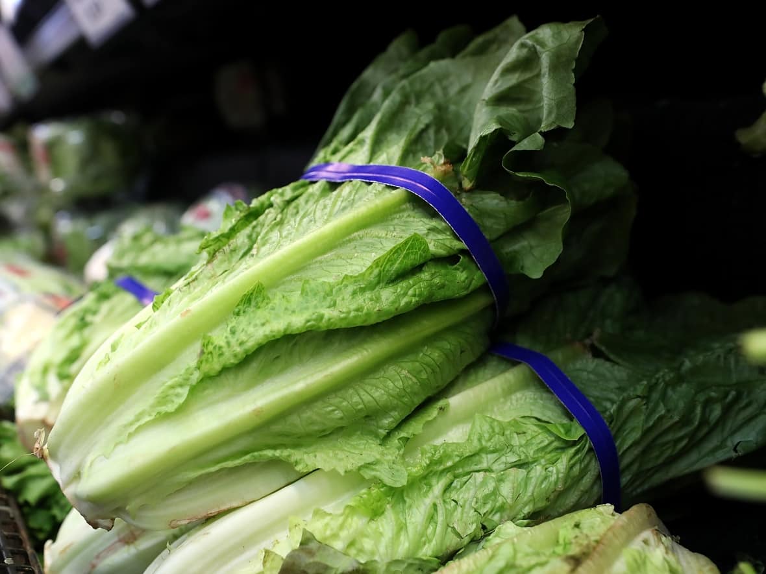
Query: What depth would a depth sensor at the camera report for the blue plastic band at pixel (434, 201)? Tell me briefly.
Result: About 13.0in.
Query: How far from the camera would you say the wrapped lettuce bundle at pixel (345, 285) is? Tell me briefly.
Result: The camera is 12.0in from the wrapped lettuce bundle at pixel (345, 285).
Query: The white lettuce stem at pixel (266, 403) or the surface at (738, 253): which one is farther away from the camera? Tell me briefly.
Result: The farther one is the surface at (738, 253).
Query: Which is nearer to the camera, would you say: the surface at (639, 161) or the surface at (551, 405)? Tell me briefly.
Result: The surface at (551, 405) is closer.
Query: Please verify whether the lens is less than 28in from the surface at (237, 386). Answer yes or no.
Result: yes
